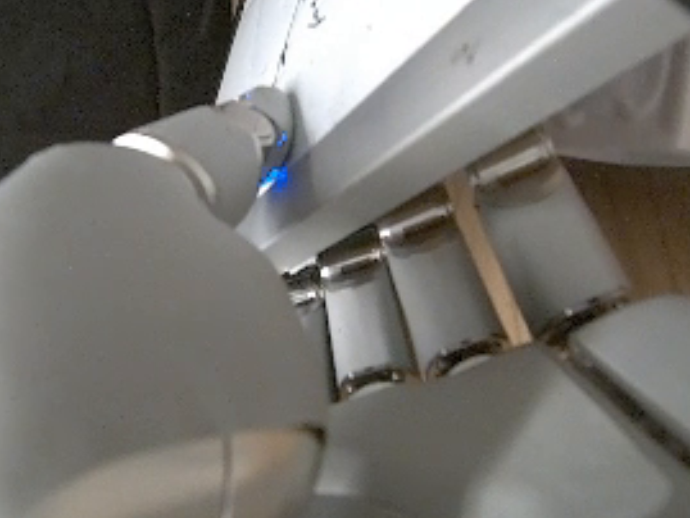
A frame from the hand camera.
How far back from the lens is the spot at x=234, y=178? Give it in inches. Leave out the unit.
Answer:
3.8
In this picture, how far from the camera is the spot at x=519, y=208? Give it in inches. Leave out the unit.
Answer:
4.1
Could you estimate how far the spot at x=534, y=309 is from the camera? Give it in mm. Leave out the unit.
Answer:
99
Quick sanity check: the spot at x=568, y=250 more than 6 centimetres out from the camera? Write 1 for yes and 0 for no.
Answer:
1
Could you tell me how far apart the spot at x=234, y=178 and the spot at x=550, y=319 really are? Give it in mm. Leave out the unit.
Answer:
56
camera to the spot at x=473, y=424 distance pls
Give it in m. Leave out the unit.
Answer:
0.074
